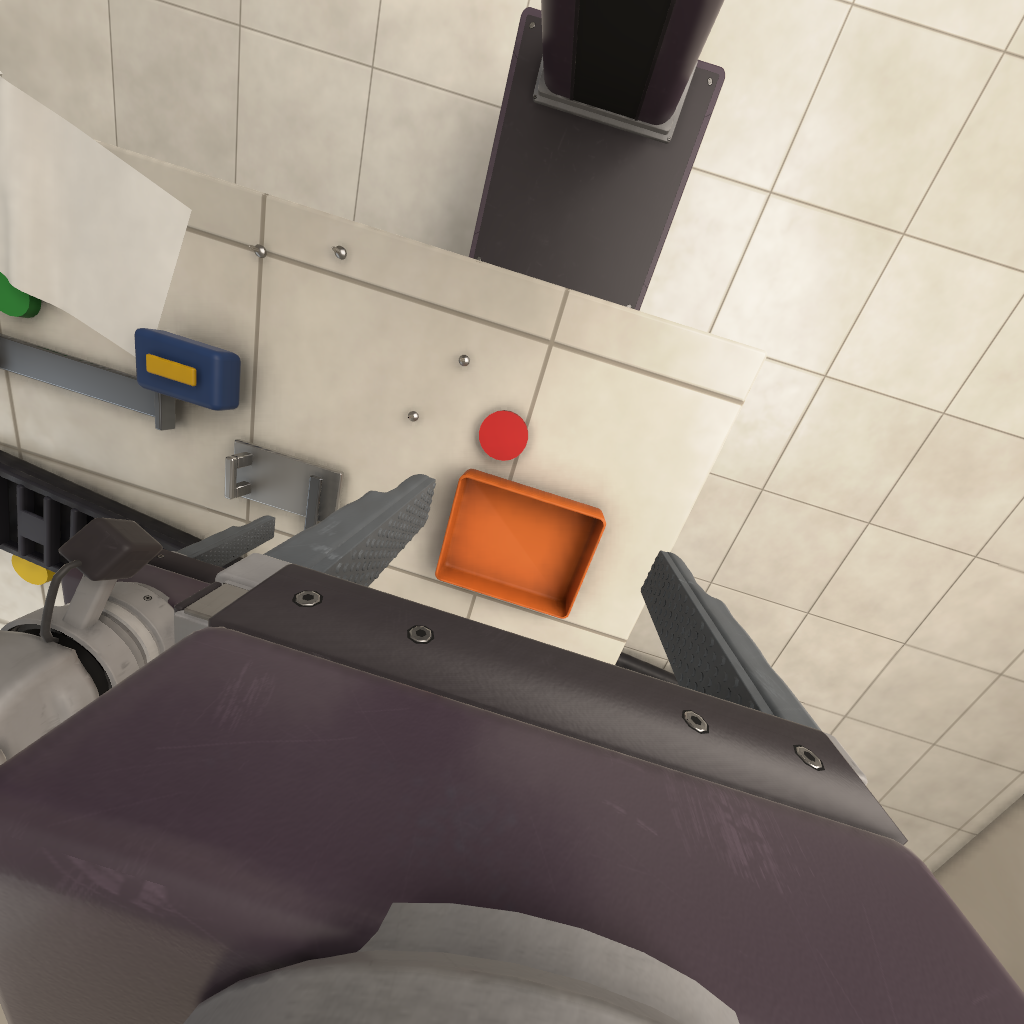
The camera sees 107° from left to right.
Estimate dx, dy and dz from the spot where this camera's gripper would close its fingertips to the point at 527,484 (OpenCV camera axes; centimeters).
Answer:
(0.3, -4.2, 23.9)

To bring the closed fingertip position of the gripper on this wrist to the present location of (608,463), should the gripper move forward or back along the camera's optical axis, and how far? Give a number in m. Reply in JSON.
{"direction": "forward", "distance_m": 0.222}

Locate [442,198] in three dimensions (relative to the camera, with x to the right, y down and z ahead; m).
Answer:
(-0.183, -0.826, 1.001)

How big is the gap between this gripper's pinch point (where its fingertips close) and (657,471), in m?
0.266

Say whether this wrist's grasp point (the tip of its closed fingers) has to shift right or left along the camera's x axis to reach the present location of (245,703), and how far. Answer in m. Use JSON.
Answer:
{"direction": "left", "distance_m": 0.046}

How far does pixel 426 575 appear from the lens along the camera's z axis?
475 mm

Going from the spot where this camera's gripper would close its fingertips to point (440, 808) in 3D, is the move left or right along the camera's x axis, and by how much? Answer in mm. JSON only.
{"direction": "left", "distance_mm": 22}

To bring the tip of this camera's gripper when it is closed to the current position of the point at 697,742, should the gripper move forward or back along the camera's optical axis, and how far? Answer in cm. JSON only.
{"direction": "back", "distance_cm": 12.3}

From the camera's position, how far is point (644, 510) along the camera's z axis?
41.9cm

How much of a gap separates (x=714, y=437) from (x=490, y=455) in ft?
0.757

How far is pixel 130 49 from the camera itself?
96.7 centimetres

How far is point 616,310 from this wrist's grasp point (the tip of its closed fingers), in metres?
0.280

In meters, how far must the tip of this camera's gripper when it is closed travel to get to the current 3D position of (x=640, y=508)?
0.267

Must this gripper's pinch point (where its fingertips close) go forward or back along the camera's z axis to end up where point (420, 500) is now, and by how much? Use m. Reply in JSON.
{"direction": "back", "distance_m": 0.021}

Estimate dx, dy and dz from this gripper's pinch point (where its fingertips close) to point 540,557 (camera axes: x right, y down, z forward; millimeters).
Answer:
(20, 42, 263)

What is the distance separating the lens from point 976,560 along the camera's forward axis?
1160 mm

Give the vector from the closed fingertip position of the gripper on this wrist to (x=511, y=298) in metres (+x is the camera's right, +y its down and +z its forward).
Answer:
(-0.014, -0.217, 0.180)

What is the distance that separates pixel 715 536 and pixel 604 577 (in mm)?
943

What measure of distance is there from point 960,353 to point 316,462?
154.7cm

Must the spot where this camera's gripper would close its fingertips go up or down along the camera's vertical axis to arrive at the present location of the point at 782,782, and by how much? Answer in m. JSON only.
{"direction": "down", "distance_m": 0.031}
